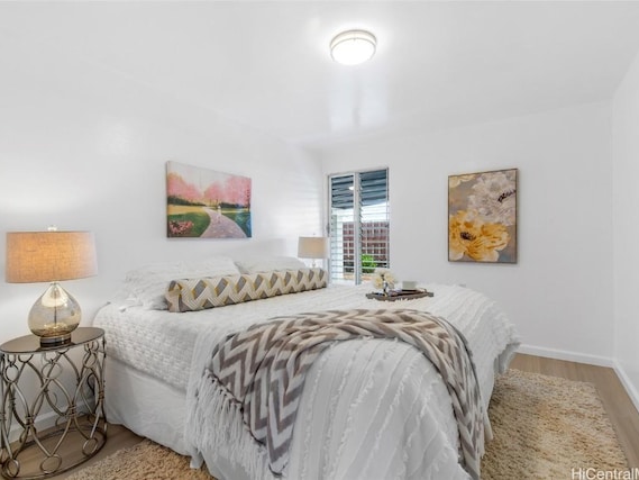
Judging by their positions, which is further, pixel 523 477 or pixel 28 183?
pixel 28 183

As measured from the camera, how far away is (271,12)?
1.87m

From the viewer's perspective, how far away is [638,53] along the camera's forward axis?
2417 mm

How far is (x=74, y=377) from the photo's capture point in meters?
2.28

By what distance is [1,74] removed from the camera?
1.95 meters

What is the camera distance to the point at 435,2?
72.8 inches

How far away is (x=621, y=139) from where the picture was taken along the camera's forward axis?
2.92 metres

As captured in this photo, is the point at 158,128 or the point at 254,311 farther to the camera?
the point at 158,128

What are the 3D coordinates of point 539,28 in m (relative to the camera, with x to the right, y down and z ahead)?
(1.32, -1.28, 2.11)

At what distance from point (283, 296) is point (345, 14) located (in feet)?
6.53

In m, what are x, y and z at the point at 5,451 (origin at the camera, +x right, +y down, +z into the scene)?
(-1.74, 1.17, 1.79)

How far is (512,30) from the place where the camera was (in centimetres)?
212

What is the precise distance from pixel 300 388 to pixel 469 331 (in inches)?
40.8

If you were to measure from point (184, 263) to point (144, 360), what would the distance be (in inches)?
33.9

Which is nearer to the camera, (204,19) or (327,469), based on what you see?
(327,469)

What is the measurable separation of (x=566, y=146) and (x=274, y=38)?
118 inches

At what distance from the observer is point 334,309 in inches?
83.7

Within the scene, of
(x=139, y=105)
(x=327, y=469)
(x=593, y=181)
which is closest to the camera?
(x=327, y=469)

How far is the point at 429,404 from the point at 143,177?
102 inches

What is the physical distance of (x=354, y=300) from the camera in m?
2.43

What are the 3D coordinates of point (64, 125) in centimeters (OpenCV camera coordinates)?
(-174, -78, 222)

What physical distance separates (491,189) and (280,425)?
11.0ft

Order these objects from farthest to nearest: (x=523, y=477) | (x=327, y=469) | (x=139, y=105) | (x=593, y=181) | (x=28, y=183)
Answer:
(x=593, y=181), (x=139, y=105), (x=28, y=183), (x=523, y=477), (x=327, y=469)
